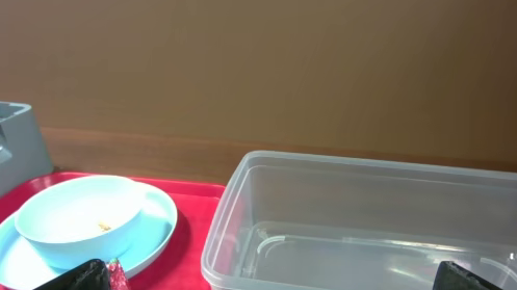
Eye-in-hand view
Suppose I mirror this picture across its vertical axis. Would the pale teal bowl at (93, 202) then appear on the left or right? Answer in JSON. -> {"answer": "right"}
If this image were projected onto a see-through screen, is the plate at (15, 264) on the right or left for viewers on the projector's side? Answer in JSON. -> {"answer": "left"}
